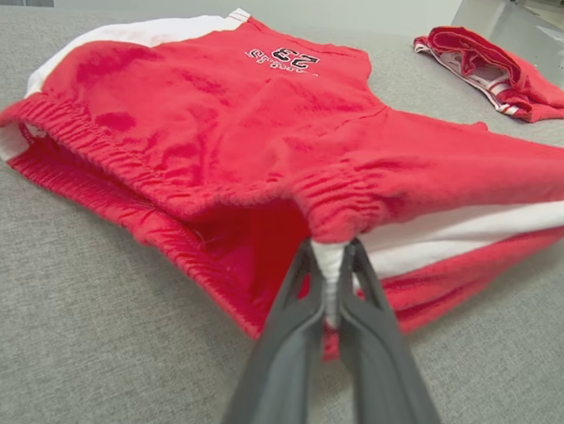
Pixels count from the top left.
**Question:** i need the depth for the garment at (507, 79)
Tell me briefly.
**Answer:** From the viewpoint of this photo, the garment at (507, 79) is 44.3 cm away.

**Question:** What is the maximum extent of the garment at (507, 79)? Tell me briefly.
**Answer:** At full length, the garment at (507, 79) measures close to 18.4 cm.

